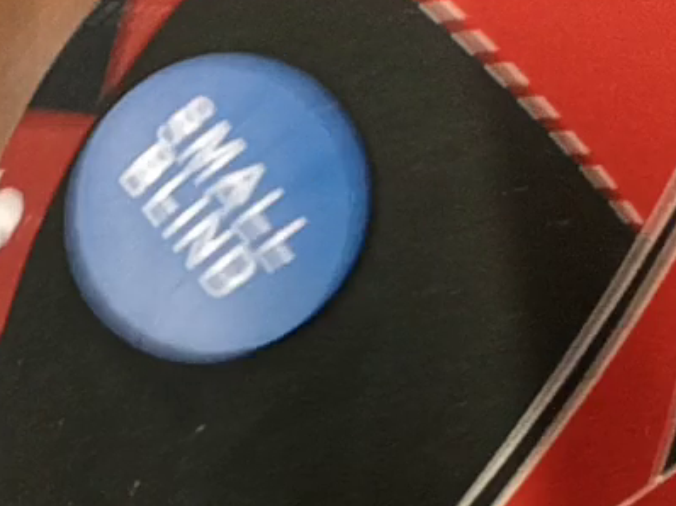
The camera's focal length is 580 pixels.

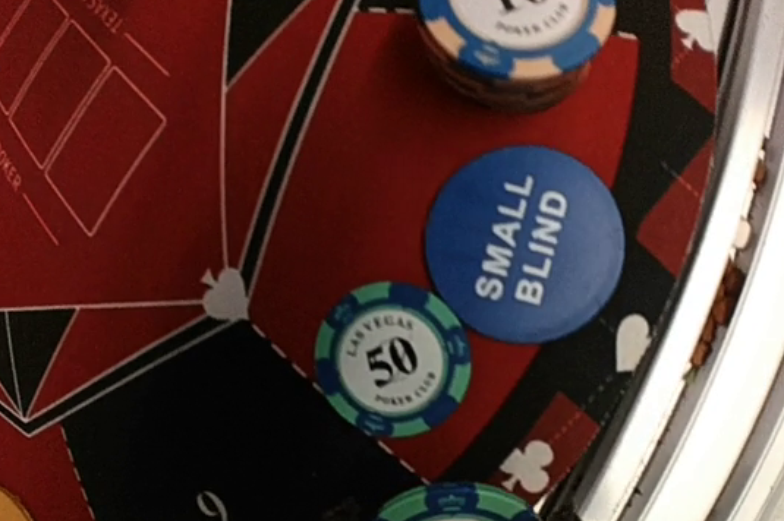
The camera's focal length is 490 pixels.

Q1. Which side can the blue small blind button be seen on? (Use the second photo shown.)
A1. right

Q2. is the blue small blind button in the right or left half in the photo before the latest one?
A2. left

